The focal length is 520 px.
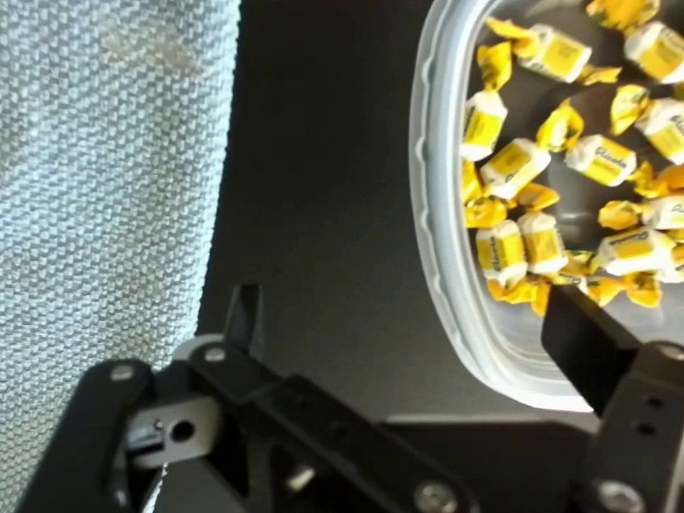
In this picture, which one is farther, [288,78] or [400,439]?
[288,78]

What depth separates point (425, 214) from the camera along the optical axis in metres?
0.17

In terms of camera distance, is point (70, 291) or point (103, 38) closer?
point (103, 38)

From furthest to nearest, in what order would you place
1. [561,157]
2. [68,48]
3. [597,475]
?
[561,157] > [68,48] > [597,475]

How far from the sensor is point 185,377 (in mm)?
112

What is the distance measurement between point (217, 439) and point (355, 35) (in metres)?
0.15

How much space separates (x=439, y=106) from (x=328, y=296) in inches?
3.97

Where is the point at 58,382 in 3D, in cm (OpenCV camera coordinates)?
(-13.2, 5.8, 23.5)

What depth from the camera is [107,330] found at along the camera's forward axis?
0.23 m

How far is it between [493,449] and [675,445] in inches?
1.06

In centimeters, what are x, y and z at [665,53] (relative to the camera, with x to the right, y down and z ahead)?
(11.6, -7.3, 19.7)

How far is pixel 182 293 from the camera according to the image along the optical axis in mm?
221

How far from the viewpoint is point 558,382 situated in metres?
0.21

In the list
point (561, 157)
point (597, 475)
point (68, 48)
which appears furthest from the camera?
point (561, 157)

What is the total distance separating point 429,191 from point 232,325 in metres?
0.08

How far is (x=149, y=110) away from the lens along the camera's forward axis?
7.80 inches

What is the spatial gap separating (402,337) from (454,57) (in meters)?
0.13

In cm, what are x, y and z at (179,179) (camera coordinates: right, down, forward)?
(-6.5, -3.1, 20.5)

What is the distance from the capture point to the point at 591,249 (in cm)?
23.1

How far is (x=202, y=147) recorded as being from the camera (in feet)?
0.66

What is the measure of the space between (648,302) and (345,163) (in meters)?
0.14

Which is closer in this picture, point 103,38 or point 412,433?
point 412,433

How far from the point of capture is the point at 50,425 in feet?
0.79
